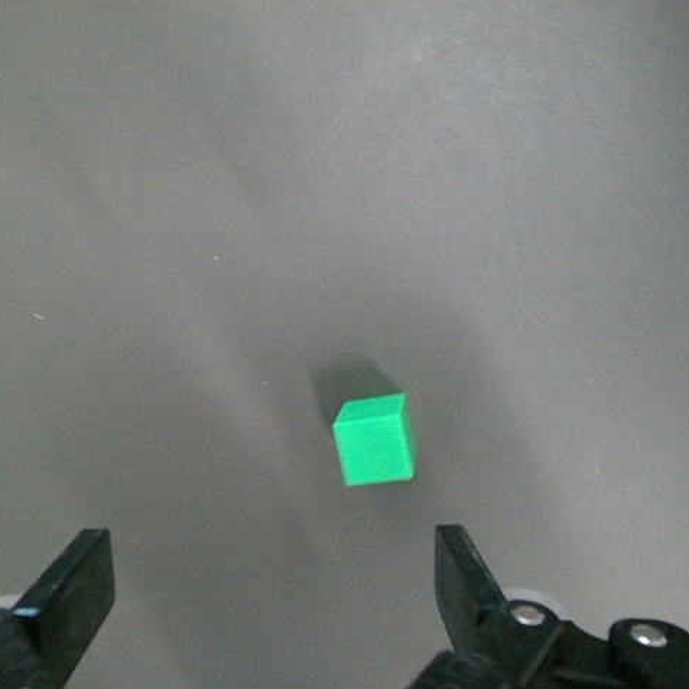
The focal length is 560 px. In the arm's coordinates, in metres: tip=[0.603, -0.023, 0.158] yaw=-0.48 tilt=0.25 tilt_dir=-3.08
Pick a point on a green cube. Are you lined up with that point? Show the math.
Green cube: pixel (374, 441)
Where the gripper would land: (343, 421)
Error right in the picture ~ 0.016 m
Error up in the picture ~ -0.009 m
Picture right, in the arm's axes = (cos(yaw), sin(yaw)) = (cos(-0.48), sin(-0.48)) = (0.887, -0.462)
Picture up, in the arm's axes = (-sin(yaw), cos(yaw)) = (0.462, 0.887)
Move = error right * picture right + error up * picture up = 0.016 * (0.887, -0.462) + (-0.009) * (0.462, 0.887) = (0.010, -0.015) m
Target = tip + move = (0.603, -0.023) + (0.010, -0.015) = (0.613, -0.038) m
Distance to move = sqrt(0.010**2 + (-0.015)**2) = 0.018 m
Lined up (within 0.02 m)? 0.018 < 0.02, so yes
